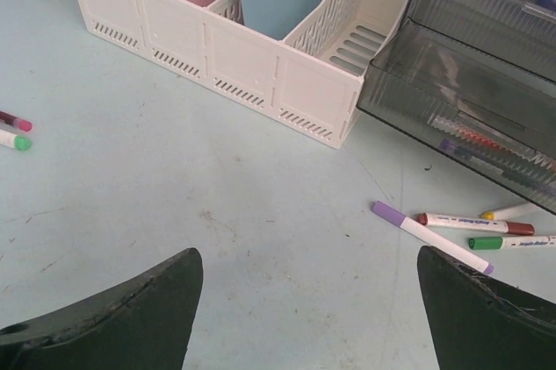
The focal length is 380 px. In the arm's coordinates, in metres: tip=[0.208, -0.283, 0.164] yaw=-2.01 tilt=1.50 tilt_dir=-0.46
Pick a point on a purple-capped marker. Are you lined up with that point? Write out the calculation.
Purple-capped marker: pixel (429, 237)
Going straight down, the gripper lands at: (268, 358)
Offset right in the picture ≈ 0.143 m
Offset up in the picture ≈ 0.112 m
Picture right, in the arm's axes = (cos(yaw), sin(yaw)) = (cos(-2.01), sin(-2.01)) = (-0.425, -0.905)
Picture up, in the arm's axes = (-sin(yaw), cos(yaw)) = (0.905, -0.425)
Move = offset right × picture right + offset up × picture up = 0.143 × (-0.425, -0.905) + 0.112 × (0.905, -0.425) = (0.041, -0.177) m
Target = tip + move = (0.208, -0.283) + (0.041, -0.177) = (0.249, -0.460) m
Distance to move = √(0.041² + (-0.177)²) = 0.182 m
Lined up (within 0.02 m)? 0.182 ≥ 0.02, so no
